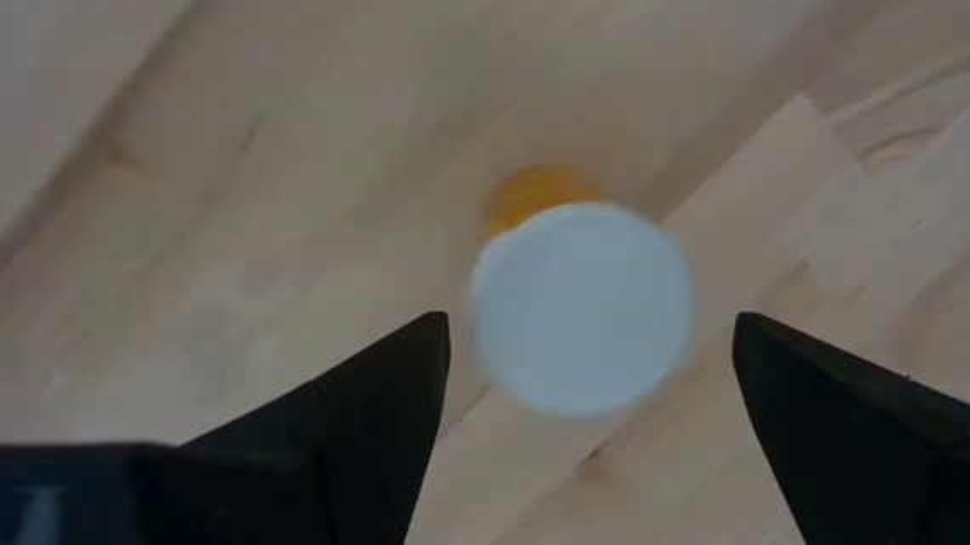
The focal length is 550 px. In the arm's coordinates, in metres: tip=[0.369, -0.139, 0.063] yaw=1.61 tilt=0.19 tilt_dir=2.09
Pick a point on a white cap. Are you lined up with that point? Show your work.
White cap: at (582, 307)
Spot straight below the gripper: (594, 332)
Gap right in the image ≈ -0.003 m
Gap up in the image ≈ 0.005 m
Image right, in the arm's axes = (cos(yaw), sin(yaw)) = (cos(1.61), sin(1.61)) = (-0.039, 0.999)
Image up, in the arm's axes = (-sin(yaw), cos(yaw)) = (-0.999, -0.039)
Move = gap right * image right + gap up * image up = -0.003 * (-0.039, 0.999) + 0.005 * (-0.999, -0.039) = (-0.005, -0.003) m
Target = tip + move = (0.369, -0.139) + (-0.005, -0.003) = (0.364, -0.142) m
Length of the move = sqrt((-0.005)^2 + (-0.003)^2) = 0.006 m
Lined up (within 0.02 m)? 0.006 < 0.02, so yes
